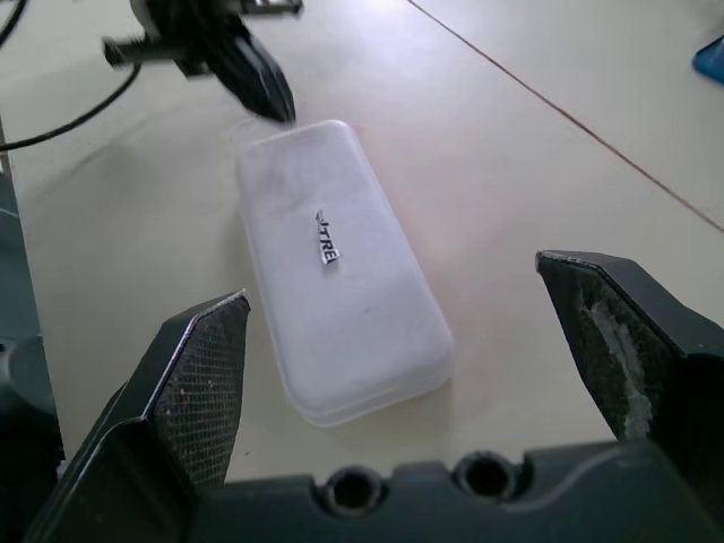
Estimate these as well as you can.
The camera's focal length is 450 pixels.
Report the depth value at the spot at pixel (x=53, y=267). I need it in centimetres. 28.5
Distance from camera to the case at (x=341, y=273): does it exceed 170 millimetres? yes
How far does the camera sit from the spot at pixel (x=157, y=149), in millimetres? 336
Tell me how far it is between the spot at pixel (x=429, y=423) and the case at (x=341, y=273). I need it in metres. 0.094
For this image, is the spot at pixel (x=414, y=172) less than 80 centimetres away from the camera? yes
